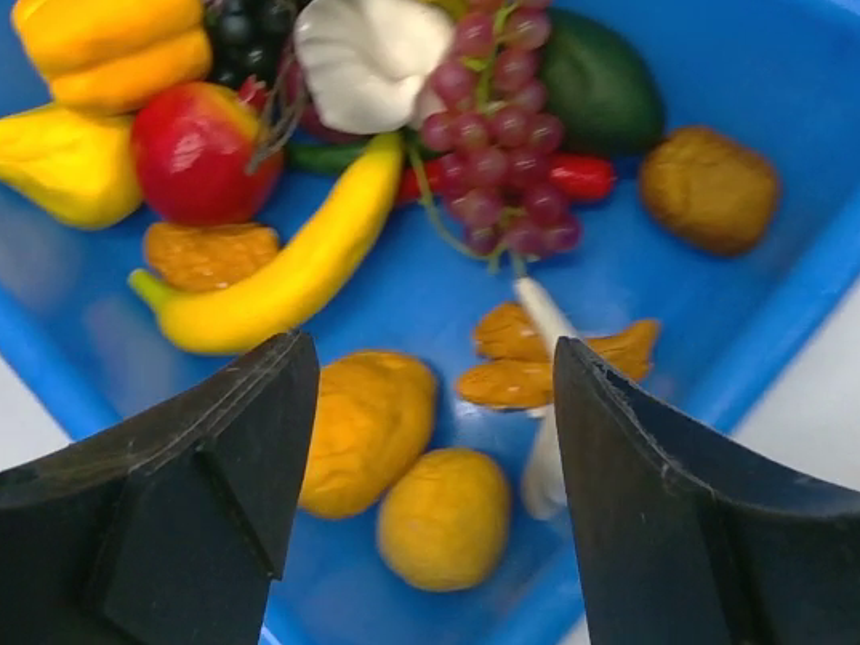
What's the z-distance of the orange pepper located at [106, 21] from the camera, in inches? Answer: 12.7 in
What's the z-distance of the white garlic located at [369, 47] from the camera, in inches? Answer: 12.5 in
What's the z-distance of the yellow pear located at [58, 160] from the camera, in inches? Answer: 14.0 in
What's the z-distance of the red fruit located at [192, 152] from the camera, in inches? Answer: 13.2 in
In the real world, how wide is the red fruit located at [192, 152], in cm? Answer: 6.0 cm
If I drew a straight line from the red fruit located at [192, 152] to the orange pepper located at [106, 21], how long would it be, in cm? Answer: 7.1 cm
